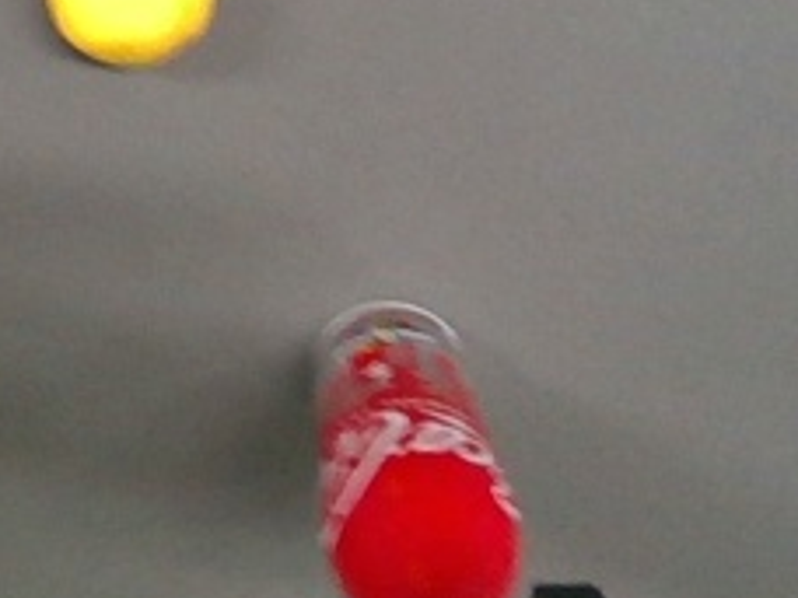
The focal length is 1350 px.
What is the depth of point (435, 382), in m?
0.395
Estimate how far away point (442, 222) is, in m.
0.447
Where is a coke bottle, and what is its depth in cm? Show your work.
Location: (421, 515)
Edges: (336, 571), (515, 509)
Apparent size = sqrt((515 - 336)^2 + (571 - 509)^2) = 189 px
Real size ≈ 4.8 cm
Depth = focal length * real size / apparent size = 1350 * 4.8 / 189 = 34.3 cm
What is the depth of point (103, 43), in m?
0.396
